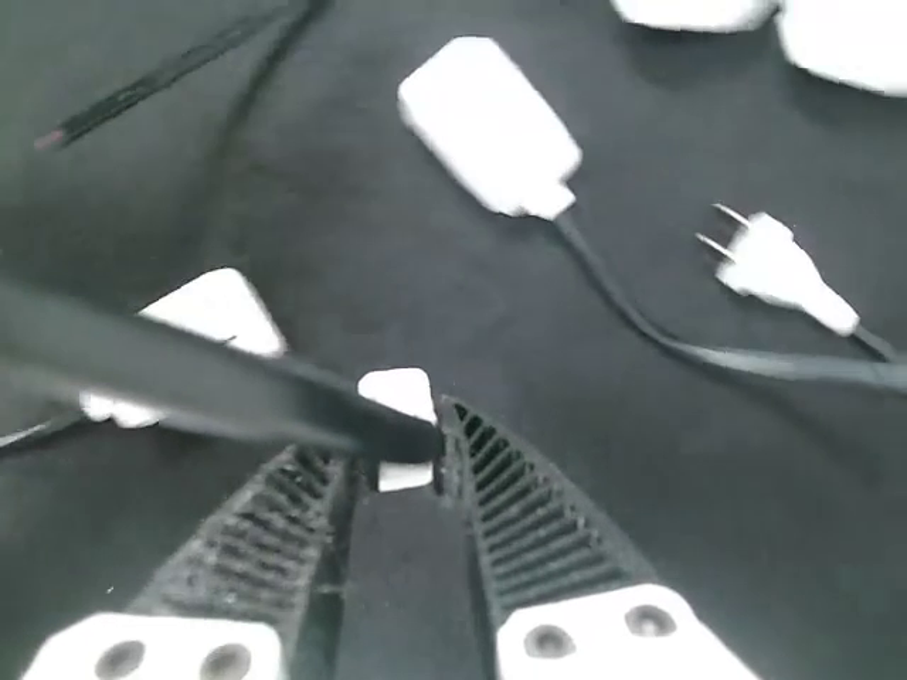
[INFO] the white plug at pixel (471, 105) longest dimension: 6.9 cm
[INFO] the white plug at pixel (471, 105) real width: 3.6 cm
